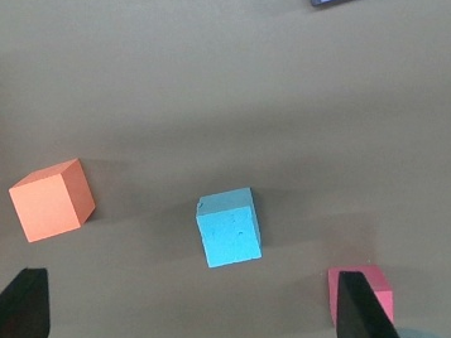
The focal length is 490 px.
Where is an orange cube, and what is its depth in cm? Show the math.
Location: (52, 199)
Edge pixels: (18, 213), (89, 188)
Span in pixels = √((89 − 18)² + (213 − 188)²) = 75 px
True span ≈ 7.9 cm
Depth = focal length × true span ÷ span in pixels = 490 × 7.9 ÷ 75 = 51.6 cm
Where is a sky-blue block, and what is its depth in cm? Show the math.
Location: (226, 215)
Edge pixels: (221, 192), (236, 262)
Span in pixels = √((236 − 221)² + (262 − 192)²) = 72 px
True span ≈ 7.7 cm
Depth = focal length × true span ÷ span in pixels = 490 × 7.7 ÷ 72 = 52.4 cm
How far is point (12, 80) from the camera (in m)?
0.551
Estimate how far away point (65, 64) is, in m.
0.548
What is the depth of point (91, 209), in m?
0.557
